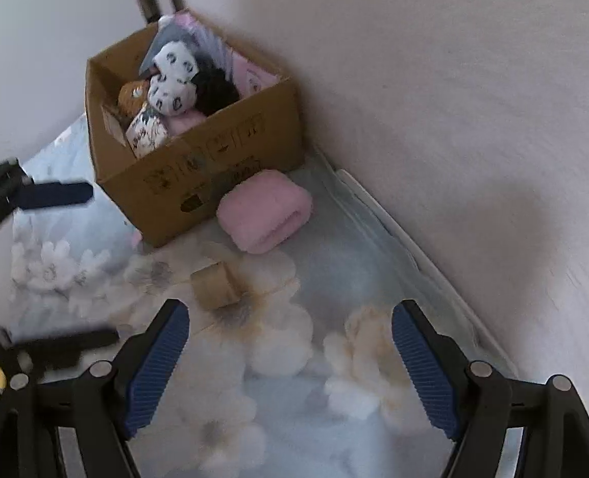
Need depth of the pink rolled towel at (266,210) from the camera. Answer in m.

Approximately 0.252 metres.

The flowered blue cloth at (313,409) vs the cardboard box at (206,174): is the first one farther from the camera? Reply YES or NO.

NO.

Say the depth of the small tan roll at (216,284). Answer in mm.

Approximately 236 millimetres.

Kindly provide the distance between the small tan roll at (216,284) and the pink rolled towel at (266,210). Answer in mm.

Approximately 71 millimetres.

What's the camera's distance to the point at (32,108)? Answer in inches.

Approximately 14.3 inches.

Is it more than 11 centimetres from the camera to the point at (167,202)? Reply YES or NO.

YES.

